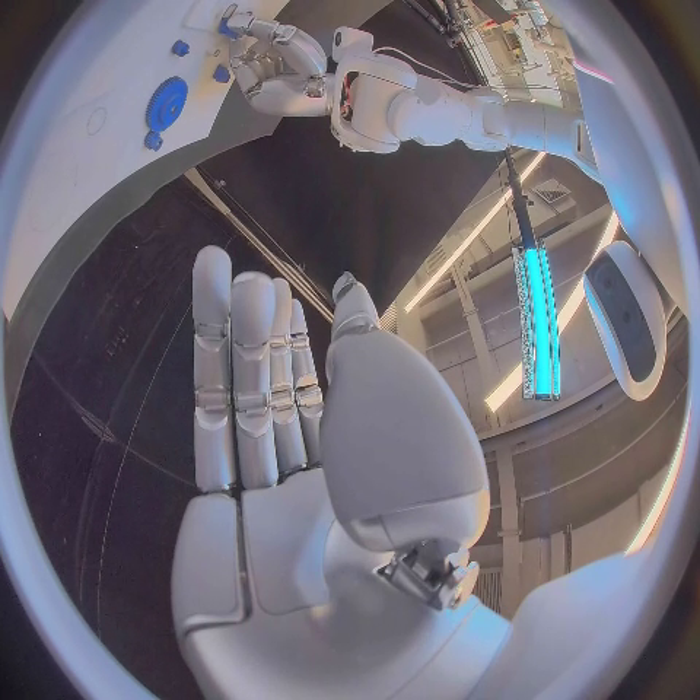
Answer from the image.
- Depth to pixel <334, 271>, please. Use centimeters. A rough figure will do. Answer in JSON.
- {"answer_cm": 128}
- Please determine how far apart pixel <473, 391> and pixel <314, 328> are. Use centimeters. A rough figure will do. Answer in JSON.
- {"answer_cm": 238}
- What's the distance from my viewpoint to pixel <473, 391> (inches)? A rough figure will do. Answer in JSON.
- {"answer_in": 93}
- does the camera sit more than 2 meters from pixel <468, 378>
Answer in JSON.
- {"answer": true}
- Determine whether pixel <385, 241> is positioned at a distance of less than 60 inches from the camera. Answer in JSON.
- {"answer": true}
